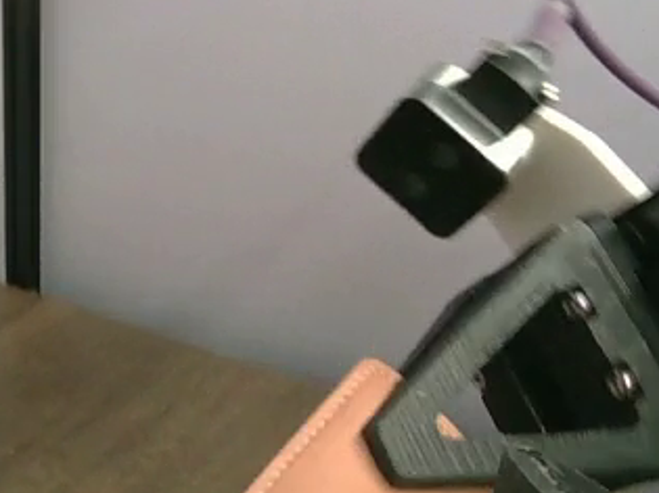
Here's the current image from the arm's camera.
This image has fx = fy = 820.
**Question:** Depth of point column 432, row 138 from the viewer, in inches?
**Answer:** 10.0 inches.

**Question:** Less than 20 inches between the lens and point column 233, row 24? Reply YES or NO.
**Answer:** NO.

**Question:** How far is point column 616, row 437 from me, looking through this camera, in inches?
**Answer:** 8.0 inches.

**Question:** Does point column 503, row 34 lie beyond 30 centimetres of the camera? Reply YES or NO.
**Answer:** YES.

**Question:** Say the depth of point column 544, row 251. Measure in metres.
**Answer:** 0.218 metres.

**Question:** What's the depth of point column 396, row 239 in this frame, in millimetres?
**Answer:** 747 millimetres.

